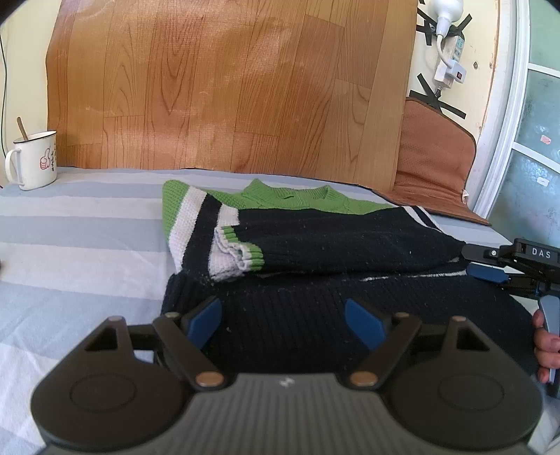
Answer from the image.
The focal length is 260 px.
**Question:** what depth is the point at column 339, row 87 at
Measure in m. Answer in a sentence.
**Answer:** The point at column 339, row 87 lies at roughly 0.453 metres from the camera.

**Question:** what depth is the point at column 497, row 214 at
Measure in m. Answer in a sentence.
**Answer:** The point at column 497, row 214 lies at roughly 0.595 metres from the camera.

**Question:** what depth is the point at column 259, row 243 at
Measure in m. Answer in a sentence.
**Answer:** The point at column 259, row 243 lies at roughly 0.205 metres from the camera.

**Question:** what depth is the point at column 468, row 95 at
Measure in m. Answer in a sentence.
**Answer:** The point at column 468, row 95 lies at roughly 0.521 metres from the camera.

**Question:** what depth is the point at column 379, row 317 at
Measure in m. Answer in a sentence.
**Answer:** The point at column 379, row 317 lies at roughly 0.101 metres from the camera.

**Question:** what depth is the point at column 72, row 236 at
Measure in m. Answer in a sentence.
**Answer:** The point at column 72, row 236 lies at roughly 0.200 metres from the camera.

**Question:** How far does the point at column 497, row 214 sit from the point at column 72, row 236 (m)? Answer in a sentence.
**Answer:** The straight-line distance between the point at column 72, row 236 and the point at column 497, row 214 is 0.947 metres.

